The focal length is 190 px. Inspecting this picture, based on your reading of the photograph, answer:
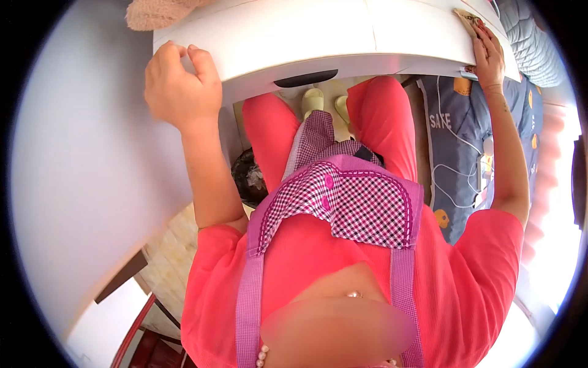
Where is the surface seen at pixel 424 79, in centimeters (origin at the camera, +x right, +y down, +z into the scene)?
(61.1, -48.0, 65.0)

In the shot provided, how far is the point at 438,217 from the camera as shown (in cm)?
77.7

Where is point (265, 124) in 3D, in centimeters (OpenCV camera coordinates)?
(-7.4, -13.0, 42.6)

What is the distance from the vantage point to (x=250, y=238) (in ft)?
0.730

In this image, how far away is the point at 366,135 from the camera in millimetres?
438

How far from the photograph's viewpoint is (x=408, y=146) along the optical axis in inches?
14.39

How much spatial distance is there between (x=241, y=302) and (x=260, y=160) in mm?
363

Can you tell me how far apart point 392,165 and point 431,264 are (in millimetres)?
284

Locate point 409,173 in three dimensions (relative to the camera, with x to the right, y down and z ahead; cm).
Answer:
(25.8, -1.5, 37.7)

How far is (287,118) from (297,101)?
501mm

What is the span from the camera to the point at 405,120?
1.182 ft

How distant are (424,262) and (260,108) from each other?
0.424 m

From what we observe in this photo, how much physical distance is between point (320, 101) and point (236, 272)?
30.90 inches

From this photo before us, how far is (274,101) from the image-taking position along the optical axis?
417mm

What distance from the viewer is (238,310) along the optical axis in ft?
0.467

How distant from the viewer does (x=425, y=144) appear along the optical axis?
0.825m

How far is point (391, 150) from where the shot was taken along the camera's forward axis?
1.235ft
